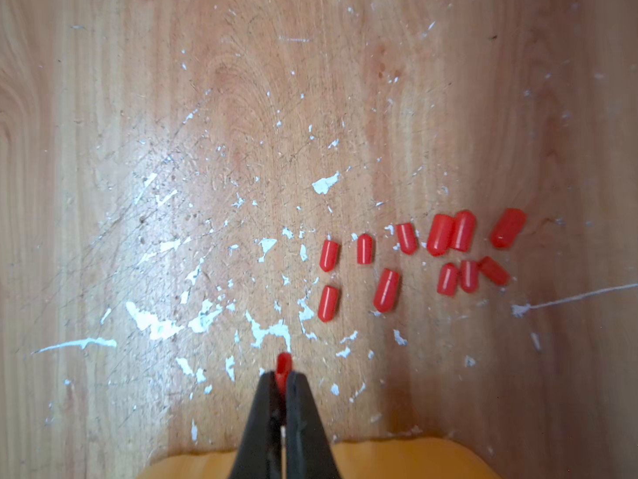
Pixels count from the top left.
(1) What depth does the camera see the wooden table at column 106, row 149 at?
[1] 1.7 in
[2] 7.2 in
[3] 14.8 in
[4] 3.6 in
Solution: [2]
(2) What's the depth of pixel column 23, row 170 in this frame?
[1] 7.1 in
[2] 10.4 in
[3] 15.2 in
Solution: [1]
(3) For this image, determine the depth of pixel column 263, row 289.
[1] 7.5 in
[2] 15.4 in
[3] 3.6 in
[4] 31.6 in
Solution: [1]
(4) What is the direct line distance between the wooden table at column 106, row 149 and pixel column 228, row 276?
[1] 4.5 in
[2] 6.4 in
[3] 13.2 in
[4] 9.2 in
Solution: [1]
